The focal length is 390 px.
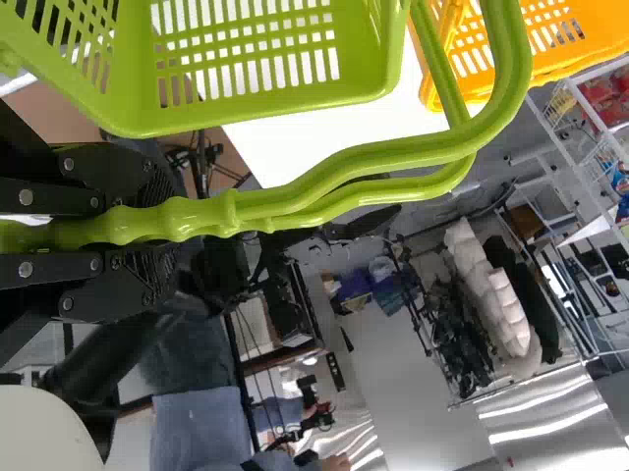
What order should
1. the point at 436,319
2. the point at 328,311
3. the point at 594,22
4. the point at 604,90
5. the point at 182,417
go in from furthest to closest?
the point at 328,311
the point at 436,319
the point at 604,90
the point at 182,417
the point at 594,22

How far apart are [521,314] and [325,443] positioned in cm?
204.6

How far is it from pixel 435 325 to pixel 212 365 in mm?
2472

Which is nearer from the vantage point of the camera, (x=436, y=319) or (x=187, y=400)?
(x=187, y=400)

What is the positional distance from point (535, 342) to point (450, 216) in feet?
4.28

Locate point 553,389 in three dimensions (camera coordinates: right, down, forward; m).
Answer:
(2.034, 1.336, 3.236)

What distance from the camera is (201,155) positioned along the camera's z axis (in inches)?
49.31

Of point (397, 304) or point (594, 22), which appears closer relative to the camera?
point (594, 22)

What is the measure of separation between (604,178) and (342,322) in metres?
3.94

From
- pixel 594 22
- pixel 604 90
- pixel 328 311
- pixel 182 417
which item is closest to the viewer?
pixel 594 22

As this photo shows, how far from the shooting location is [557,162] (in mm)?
3007

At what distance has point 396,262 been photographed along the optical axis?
137.96 inches

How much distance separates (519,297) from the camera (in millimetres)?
3098

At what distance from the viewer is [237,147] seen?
69.4cm

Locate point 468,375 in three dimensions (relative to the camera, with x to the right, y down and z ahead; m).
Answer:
(1.181, 1.100, 2.932)

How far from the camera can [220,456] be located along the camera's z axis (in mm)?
962

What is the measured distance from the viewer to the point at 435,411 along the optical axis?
4.45 m

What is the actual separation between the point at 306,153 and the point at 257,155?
0.10 metres

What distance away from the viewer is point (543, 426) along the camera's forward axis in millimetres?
3198

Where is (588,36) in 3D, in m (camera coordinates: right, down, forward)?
(0.311, -0.221, 0.433)

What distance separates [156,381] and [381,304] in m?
3.55

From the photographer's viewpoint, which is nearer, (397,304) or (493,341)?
(493,341)

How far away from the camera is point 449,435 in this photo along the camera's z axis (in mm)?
4333
